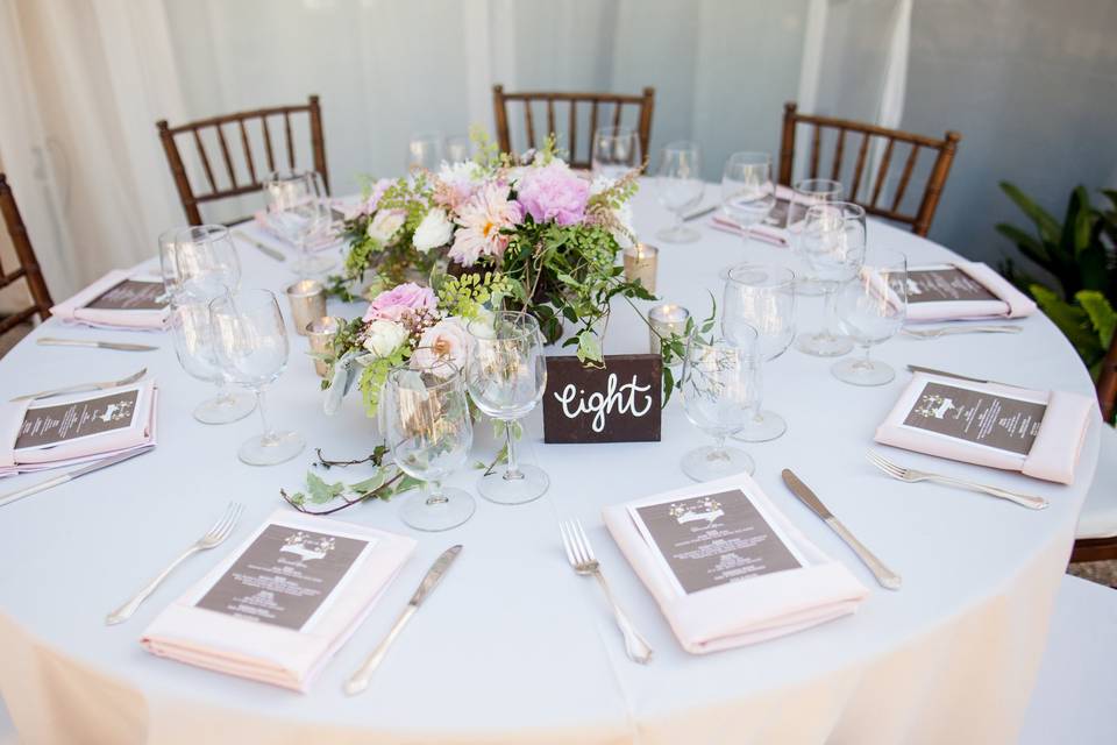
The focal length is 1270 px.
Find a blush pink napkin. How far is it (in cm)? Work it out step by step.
Position in the image: (741, 595)
Edges: (609, 530), (855, 609)
Size in pixels = √((855 − 609)² + (609 − 530)²) = 258 px
True size ≈ 22.7 cm
Depth = focal length × true size ÷ size in pixels = 1270 × 22.7 ÷ 258 = 111.7 cm
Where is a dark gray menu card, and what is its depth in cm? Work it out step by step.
Position in the image: (283, 576)
Edges: (198, 607), (368, 541)
Size in pixels = √((368 − 198)² + (607 − 541)²) = 182 px
True size ≈ 16.7 cm
Depth = focal length × true size ÷ size in pixels = 1270 × 16.7 ÷ 182 = 116.5 cm
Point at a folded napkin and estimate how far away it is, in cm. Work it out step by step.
Position in the image: (270, 638)
Edges: (151, 652), (414, 545)
Size in pixels = √((414 − 151)² + (652 − 545)²) = 284 px
True size ≈ 24.6 cm
Depth = focal length × true size ÷ size in pixels = 1270 × 24.6 ÷ 284 = 110.0 cm
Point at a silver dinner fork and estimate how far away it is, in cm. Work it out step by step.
Position in the image: (952, 481)
Edges: (866, 455), (1045, 504)
Size in pixels = √((1045 − 866)² + (504 − 455)²) = 186 px
True size ≈ 19.1 cm
Depth = focal length × true size ÷ size in pixels = 1270 × 19.1 ÷ 186 = 130.4 cm
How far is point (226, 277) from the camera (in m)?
1.723
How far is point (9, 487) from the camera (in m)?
1.342
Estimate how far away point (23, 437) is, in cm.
140.7
